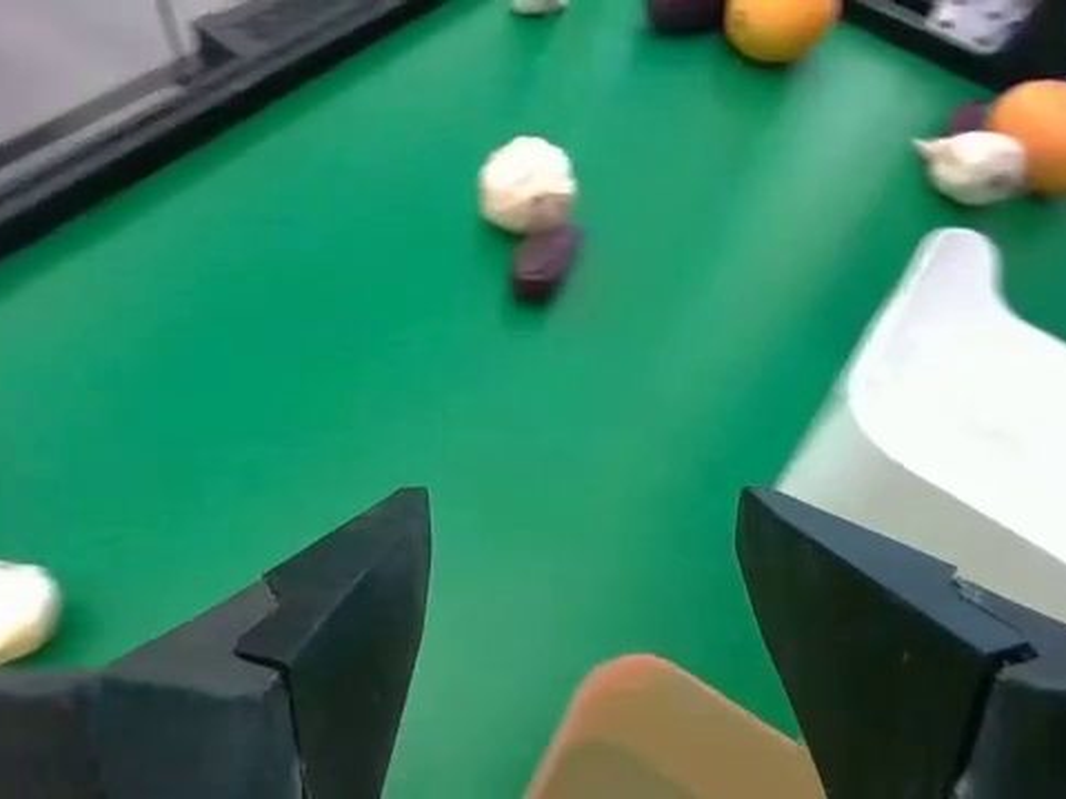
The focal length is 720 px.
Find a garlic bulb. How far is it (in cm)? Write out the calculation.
Position in the image: (980, 156)
Edge pixels: (968, 134), (980, 204)
Size in the image = √((980 − 968)² + (204 − 134)²) = 71 px
Actual size ≈ 4.2 cm
Depth = focal length × actual size / size in the image = 720 × 4.2 / 71 = 42.6 cm
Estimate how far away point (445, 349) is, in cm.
31.8
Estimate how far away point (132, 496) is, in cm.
25.9
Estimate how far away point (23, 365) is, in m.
0.282
